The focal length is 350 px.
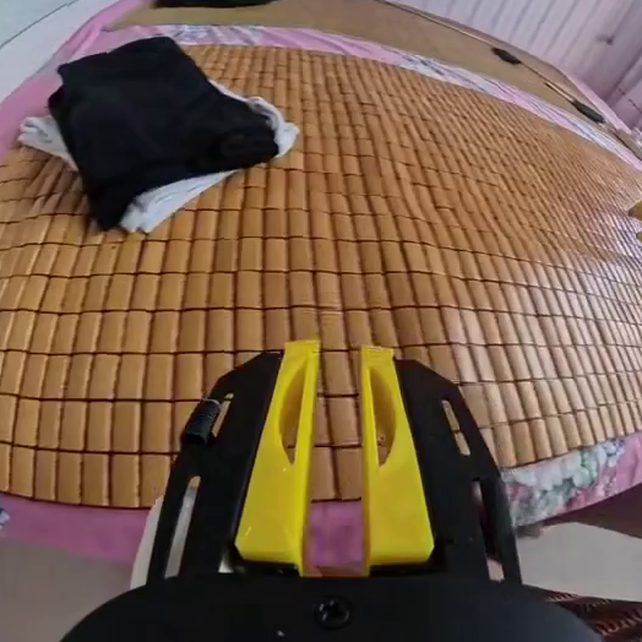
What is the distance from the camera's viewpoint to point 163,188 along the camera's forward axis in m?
0.396

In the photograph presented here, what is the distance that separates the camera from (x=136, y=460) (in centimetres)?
27.2

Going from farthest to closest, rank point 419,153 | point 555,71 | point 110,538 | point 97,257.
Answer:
point 555,71
point 419,153
point 97,257
point 110,538

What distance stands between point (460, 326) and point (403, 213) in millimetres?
186

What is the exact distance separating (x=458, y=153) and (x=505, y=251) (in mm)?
257

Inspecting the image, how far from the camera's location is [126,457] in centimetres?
27.1

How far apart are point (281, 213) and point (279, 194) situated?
40 mm

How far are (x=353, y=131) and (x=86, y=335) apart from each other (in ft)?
1.733

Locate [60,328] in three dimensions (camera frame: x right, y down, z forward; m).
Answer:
(-0.282, 0.005, 0.316)

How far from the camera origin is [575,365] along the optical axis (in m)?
0.413

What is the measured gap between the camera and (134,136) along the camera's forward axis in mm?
396

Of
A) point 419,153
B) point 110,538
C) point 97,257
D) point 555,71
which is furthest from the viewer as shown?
point 555,71

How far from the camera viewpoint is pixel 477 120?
729 mm

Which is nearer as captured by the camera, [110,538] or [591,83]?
[110,538]

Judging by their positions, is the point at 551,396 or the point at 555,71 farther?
the point at 555,71

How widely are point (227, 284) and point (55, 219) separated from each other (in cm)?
27.2

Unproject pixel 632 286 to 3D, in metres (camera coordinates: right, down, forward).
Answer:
(0.669, -0.087, 0.556)

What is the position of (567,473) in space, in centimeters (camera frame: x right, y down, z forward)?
(31.4, 19.2, 34.4)

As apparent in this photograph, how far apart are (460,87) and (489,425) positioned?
97.7 centimetres

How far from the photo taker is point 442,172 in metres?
0.561

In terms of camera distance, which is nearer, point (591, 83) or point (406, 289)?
point (406, 289)

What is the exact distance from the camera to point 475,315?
1.361 ft

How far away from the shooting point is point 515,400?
36.8 centimetres
